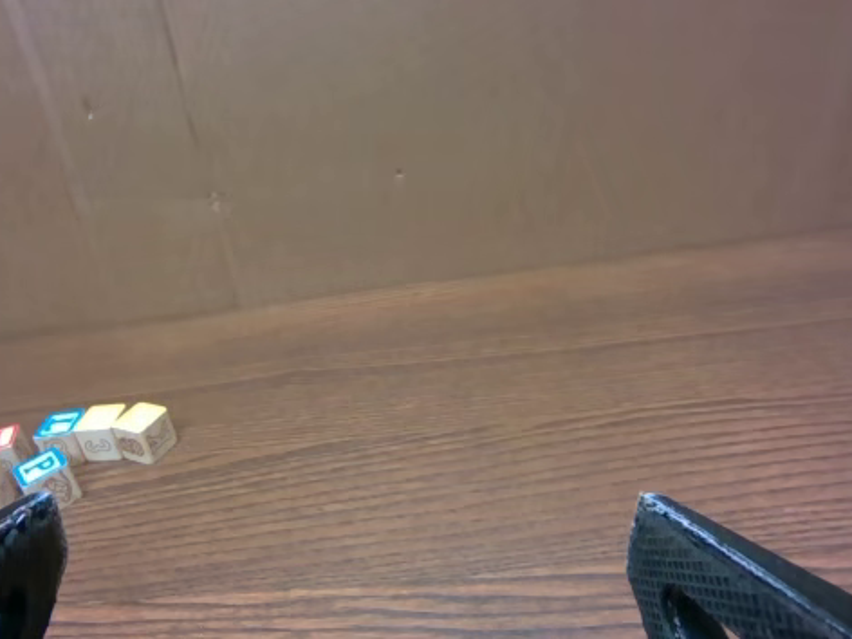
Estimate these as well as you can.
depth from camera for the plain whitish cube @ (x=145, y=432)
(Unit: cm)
41.3 centimetres
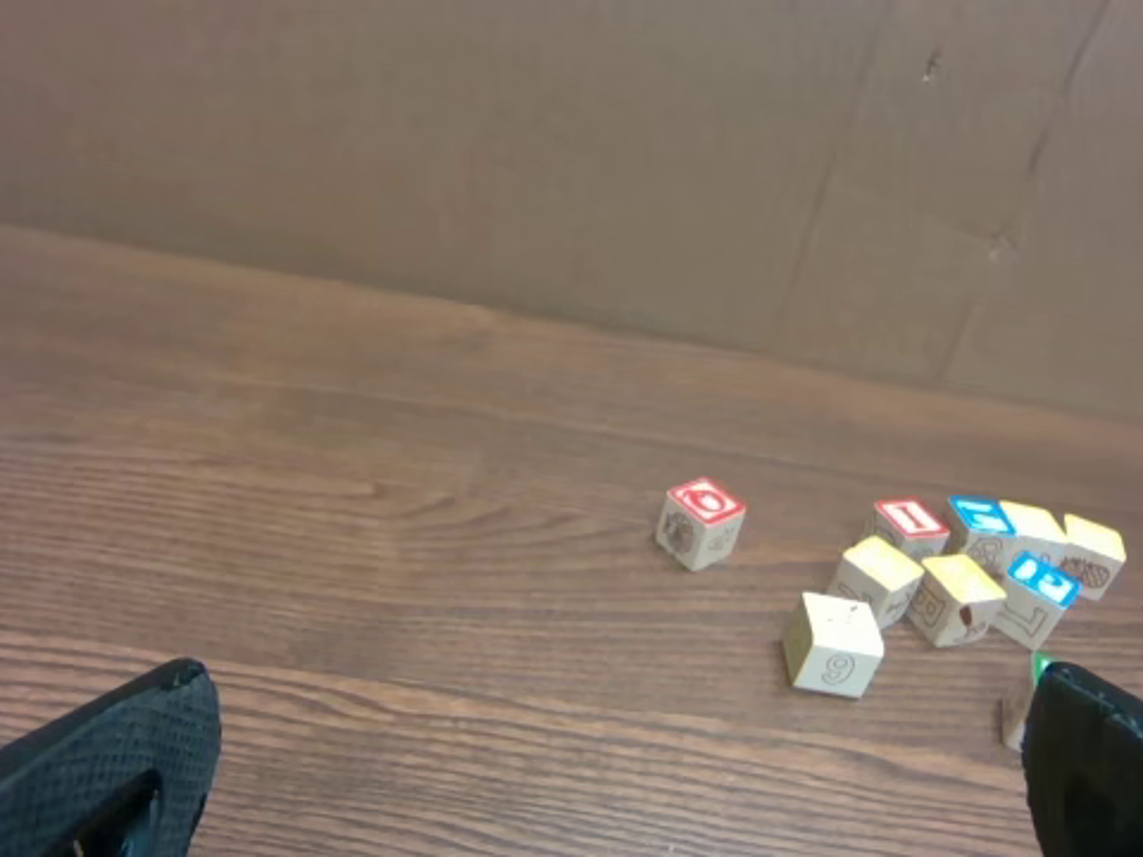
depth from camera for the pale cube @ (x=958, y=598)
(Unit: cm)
35.4 centimetres
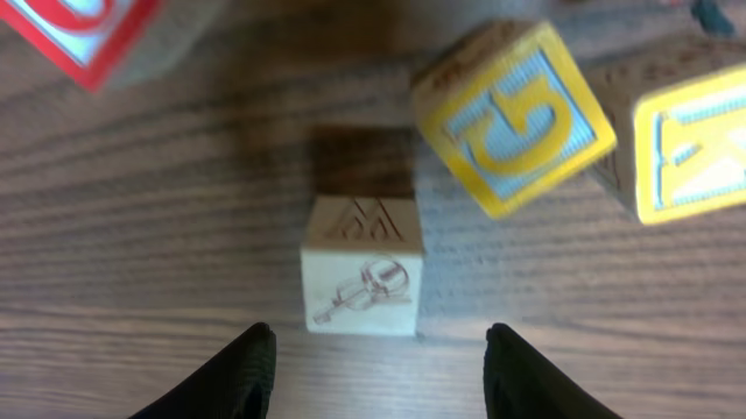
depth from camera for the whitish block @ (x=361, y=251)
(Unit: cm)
9.2 centimetres
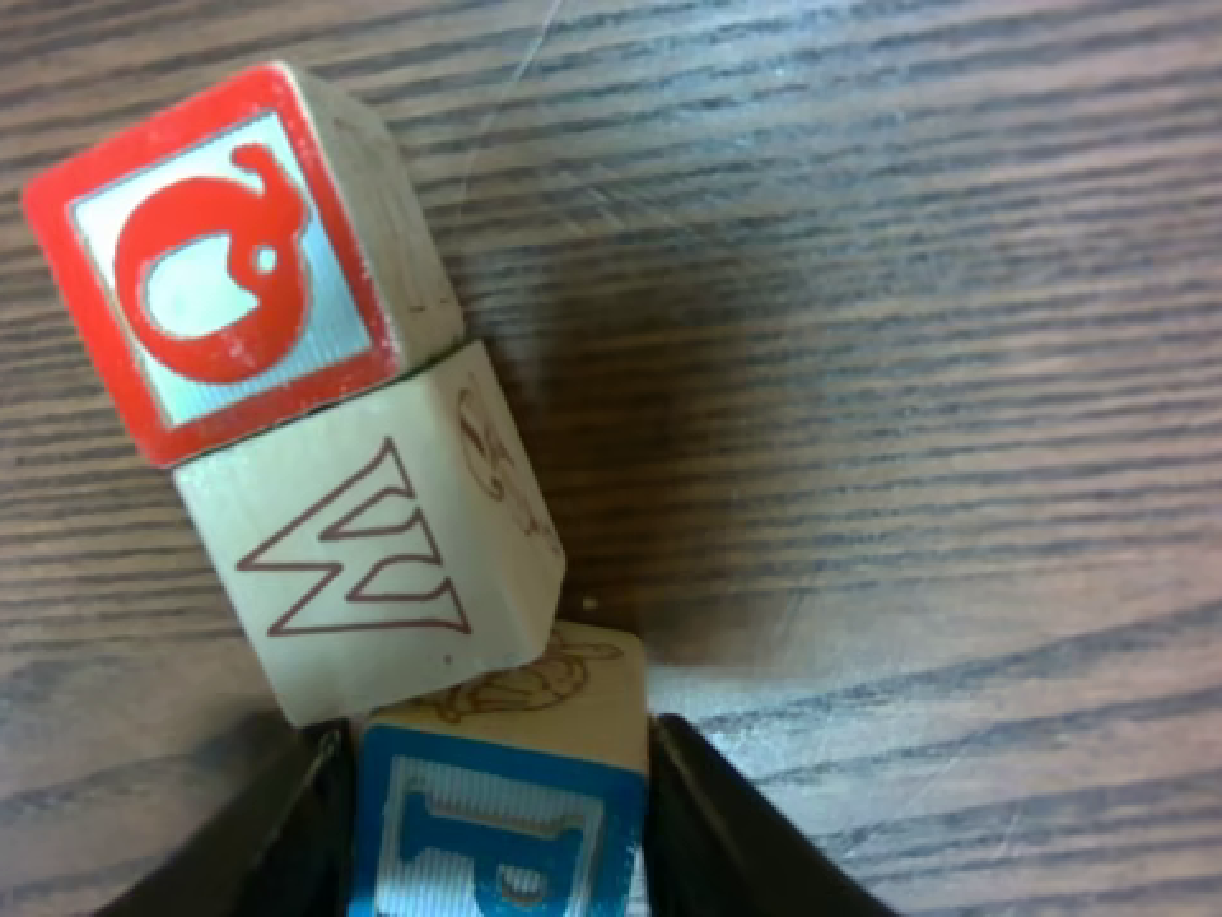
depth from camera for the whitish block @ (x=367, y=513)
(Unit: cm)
8.0 centimetres
